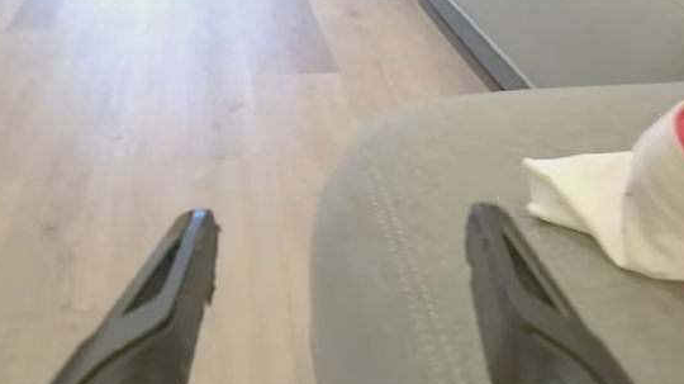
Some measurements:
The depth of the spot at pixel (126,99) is 120 centimetres.
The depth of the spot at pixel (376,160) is 44 centimetres.
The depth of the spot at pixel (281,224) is 91 centimetres.
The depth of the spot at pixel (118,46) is 139 centimetres.
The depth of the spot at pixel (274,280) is 83 centimetres.
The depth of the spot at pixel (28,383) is 69 centimetres.
